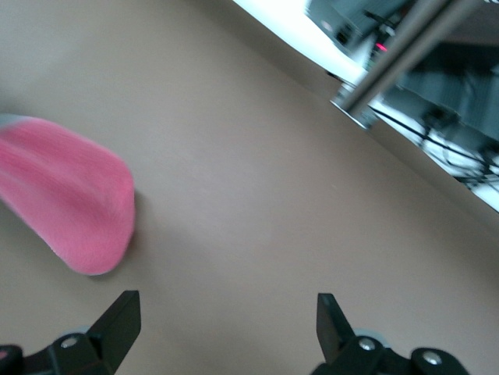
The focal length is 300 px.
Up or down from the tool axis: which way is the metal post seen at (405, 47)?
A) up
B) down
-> A
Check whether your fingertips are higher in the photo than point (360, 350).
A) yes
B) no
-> A
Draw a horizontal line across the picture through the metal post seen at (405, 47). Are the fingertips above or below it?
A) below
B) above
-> A
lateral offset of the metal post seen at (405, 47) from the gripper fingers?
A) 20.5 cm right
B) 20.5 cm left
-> A
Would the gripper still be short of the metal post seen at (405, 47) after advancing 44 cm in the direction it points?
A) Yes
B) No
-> B
